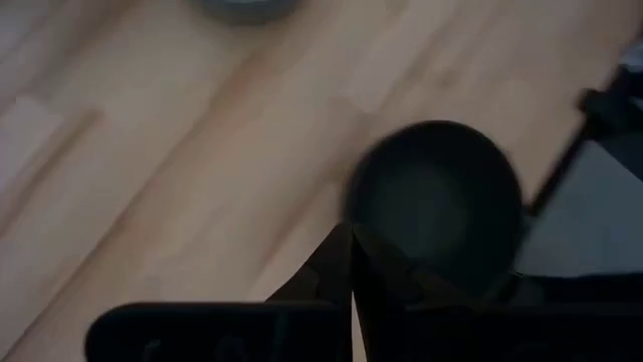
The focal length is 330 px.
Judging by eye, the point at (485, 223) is 0.289 meters from the camera.
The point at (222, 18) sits 0.316 meters from the camera.
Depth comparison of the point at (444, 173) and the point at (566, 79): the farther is the point at (566, 79).
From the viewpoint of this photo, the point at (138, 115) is 0.303 meters away.
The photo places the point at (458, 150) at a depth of 0.280 meters.
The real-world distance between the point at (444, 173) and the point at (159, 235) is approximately 0.271 meters.
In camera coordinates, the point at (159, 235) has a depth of 0.303 meters.
